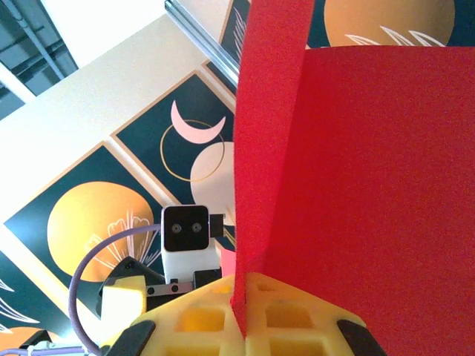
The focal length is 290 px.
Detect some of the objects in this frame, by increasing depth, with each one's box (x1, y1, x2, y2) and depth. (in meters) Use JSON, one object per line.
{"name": "metal pole", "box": [165, 0, 239, 88], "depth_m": 0.897}
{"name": "metal pole", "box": [2, 0, 65, 80], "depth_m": 2.275}

